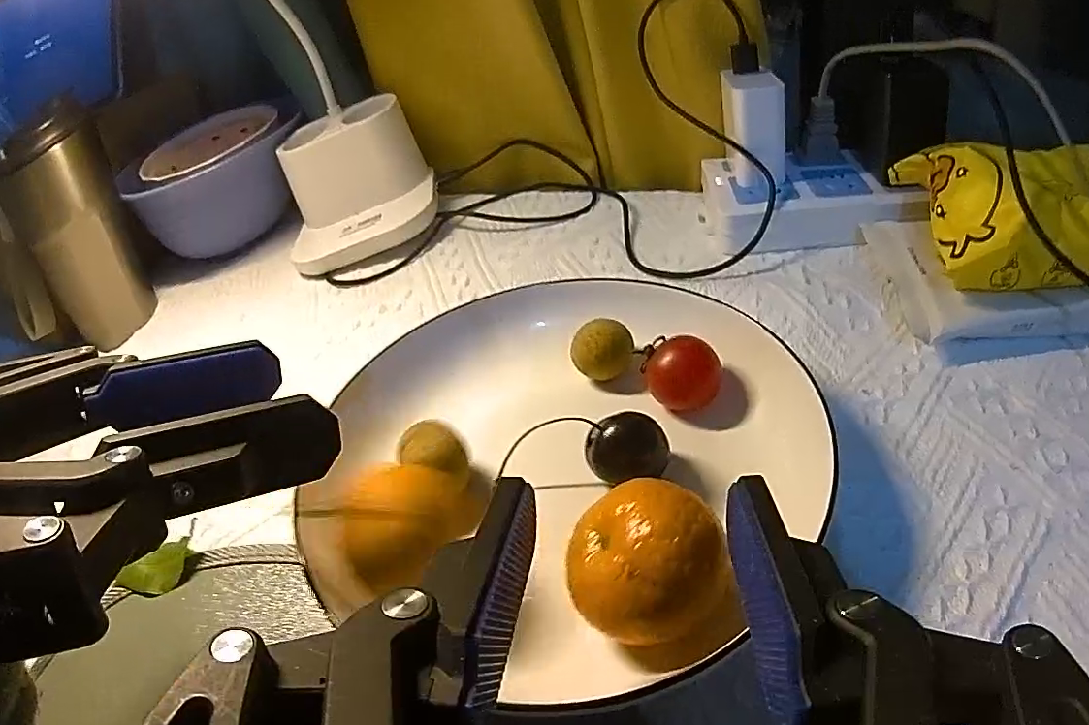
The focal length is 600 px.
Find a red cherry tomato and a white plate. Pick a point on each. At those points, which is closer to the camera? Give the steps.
Red cherry tomato: at (684, 372), depth ~ 21.0 cm
White plate: at (490, 368), depth ~ 24.2 cm
Depths: 21.0 < 24.2
Closer: red cherry tomato
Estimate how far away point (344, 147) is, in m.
0.336
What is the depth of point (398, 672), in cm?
6.5
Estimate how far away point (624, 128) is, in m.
0.357
